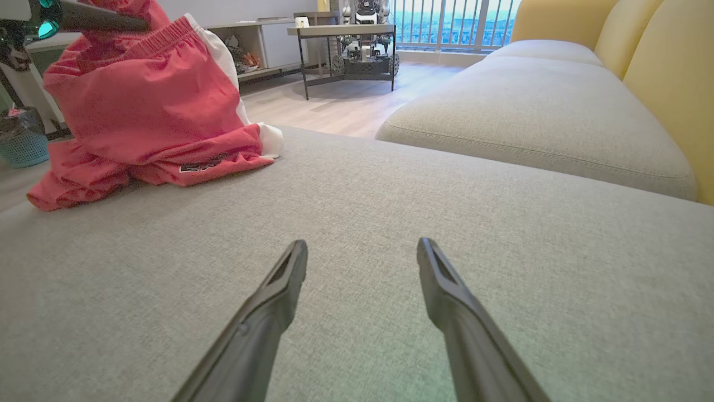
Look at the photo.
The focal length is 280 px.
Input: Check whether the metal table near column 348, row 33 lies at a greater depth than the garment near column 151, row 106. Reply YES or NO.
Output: YES
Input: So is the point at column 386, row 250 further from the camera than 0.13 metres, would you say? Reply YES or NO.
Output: YES
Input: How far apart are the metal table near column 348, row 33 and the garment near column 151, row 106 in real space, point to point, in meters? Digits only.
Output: 1.965
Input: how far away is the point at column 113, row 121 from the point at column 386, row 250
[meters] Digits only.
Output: 0.279
